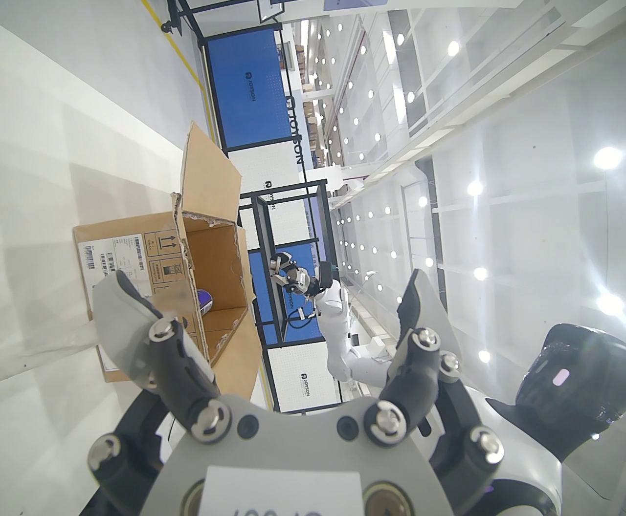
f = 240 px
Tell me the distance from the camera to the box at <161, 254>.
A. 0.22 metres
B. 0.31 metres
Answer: B
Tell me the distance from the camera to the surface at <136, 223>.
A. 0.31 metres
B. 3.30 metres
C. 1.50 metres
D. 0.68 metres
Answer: A
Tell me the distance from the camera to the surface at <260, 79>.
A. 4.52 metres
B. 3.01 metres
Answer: B
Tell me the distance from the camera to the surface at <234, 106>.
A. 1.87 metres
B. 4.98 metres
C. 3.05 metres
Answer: C
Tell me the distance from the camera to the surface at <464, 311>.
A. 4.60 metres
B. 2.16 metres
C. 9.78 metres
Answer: A
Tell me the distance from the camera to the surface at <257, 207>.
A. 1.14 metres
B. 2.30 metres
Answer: A
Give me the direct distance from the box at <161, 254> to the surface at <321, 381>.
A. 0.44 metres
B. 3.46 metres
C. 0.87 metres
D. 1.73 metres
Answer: B
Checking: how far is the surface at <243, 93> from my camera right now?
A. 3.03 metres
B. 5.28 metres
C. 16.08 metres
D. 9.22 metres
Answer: A
